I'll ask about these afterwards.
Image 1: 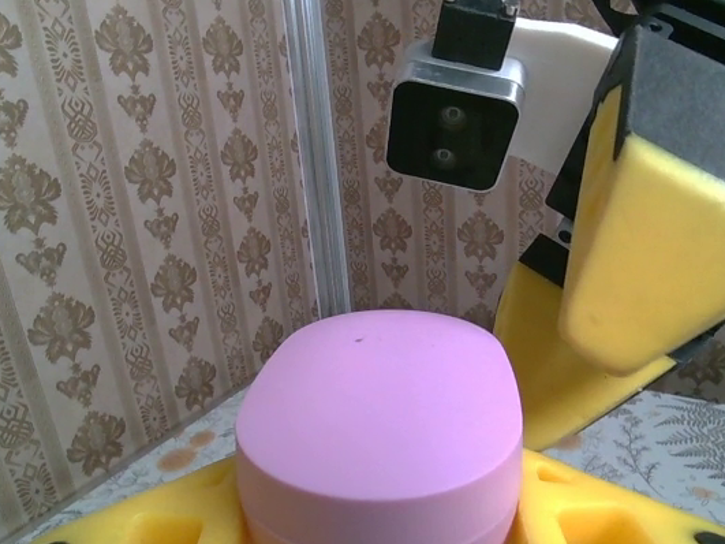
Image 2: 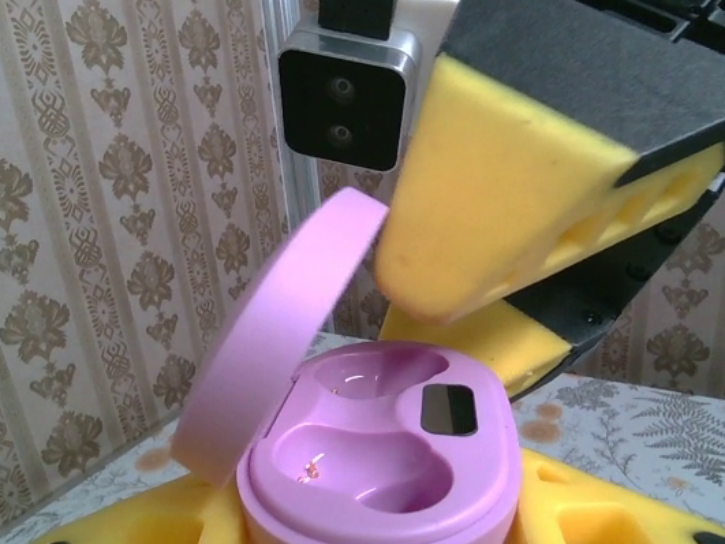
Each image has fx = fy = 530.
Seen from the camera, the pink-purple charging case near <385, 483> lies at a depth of 7.5 cm.
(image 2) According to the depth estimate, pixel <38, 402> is 53.4 cm from the camera.
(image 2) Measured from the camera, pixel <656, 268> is 14.3 cm away.
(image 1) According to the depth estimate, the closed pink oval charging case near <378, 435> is 6.7 cm from the camera.
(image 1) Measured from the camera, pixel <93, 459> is 57.6 cm away.
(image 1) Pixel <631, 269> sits 9.1 cm from the camera.
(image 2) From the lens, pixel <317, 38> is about 16.3 cm away.
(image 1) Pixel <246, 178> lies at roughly 73.6 cm from the camera.
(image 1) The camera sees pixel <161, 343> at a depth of 64.1 cm.
